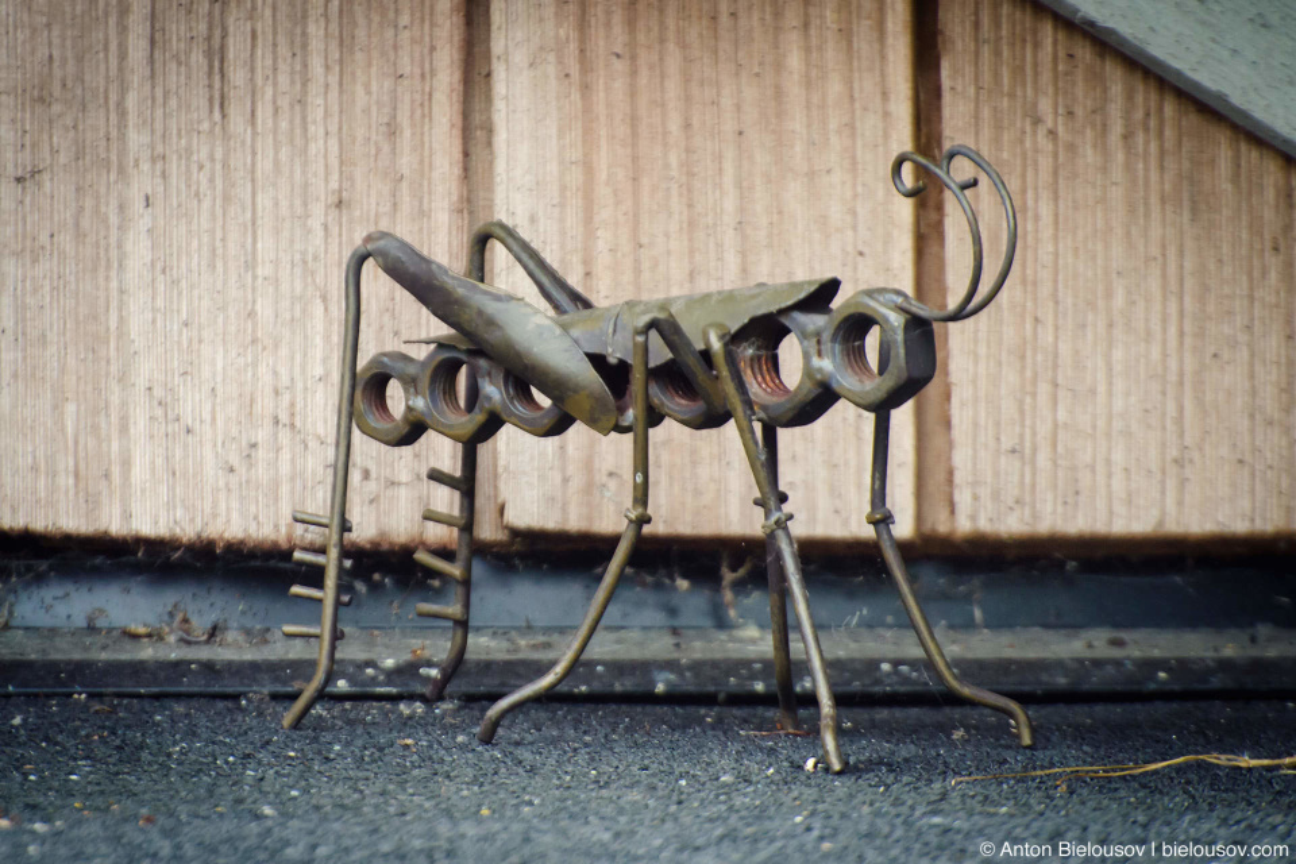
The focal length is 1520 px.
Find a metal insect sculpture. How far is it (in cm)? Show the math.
Position in the image: (635, 394)
Endpoints: (338, 443), (932, 373)
Span in pixels = √((932 − 338)² + (443 − 373)²) = 598 px
Actual span ≈ 14.9 cm
Distance = focal length × actual span / span in pixels = 1520 × 14.9 / 598 = 37.9 cm
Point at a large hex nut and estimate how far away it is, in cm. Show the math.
Position in the image: (893, 351)
Endpoints: (855, 294), (899, 405)
Span in pixels = √((899 − 855)² + (405 − 294)²) = 119 px
Actual span ≈ 2.7 cm
Distance = focal length × actual span / span in pixels = 1520 × 2.7 / 119 = 34.5 cm
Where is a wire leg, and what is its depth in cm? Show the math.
Position in the image: (336, 505)
Endpoints: (292, 728), (361, 250)
Span in pixels = √((361 − 292)² + (728 − 250)²) = 483 px
Actual span ≈ 13.3 cm
Distance = focal length × actual span / span in pixels = 1520 × 13.3 / 483 = 41.9 cm
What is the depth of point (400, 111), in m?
0.48
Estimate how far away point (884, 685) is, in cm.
42.6
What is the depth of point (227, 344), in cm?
48.5
